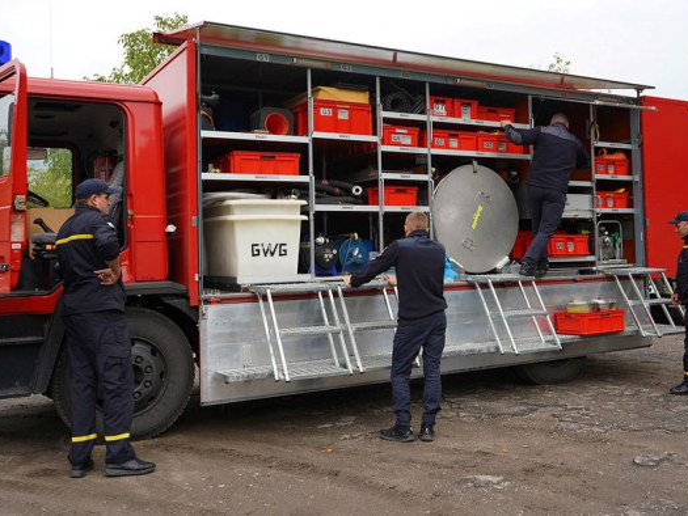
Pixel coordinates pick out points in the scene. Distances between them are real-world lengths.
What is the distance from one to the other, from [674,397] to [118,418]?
533 centimetres

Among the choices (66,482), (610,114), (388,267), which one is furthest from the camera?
(610,114)

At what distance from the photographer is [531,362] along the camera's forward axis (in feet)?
25.5

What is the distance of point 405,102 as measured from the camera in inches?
307

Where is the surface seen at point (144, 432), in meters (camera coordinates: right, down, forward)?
(-1.56, 1.37, 5.98)

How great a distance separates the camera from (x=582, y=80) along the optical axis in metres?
8.28

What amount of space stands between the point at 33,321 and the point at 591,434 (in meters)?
4.42

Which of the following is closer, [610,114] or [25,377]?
[25,377]

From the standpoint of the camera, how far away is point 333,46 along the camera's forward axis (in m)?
6.75

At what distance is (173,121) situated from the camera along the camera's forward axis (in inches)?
254

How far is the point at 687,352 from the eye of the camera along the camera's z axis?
25.0ft

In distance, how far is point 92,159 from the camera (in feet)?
22.9

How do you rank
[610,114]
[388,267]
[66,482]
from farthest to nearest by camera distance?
[610,114] → [388,267] → [66,482]

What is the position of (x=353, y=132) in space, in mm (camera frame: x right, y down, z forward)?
(89, -1185, 7128)

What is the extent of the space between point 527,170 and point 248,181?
3617 millimetres

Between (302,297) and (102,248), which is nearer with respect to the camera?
(102,248)

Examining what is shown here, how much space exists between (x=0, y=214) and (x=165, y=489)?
2160mm

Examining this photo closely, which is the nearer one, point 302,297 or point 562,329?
point 302,297

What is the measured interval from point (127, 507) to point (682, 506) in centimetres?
327

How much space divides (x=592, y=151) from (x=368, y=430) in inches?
174

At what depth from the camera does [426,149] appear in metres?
7.60

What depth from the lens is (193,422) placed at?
6822 mm

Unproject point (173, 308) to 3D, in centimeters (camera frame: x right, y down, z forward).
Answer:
(-139, 41, 623)
